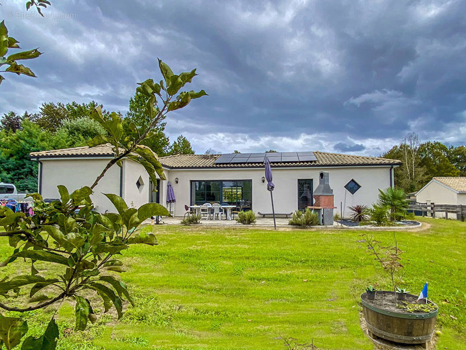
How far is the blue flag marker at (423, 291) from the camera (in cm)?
376.8
